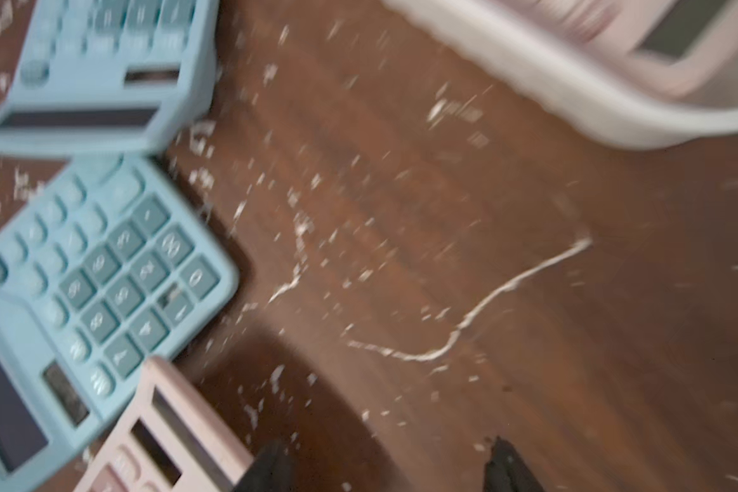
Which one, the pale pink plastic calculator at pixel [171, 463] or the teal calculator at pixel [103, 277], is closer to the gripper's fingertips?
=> the pale pink plastic calculator
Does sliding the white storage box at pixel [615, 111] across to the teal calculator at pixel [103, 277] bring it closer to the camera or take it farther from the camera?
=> farther
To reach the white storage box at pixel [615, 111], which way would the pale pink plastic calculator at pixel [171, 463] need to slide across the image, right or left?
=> right
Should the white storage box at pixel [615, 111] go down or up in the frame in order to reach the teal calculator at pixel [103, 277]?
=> down
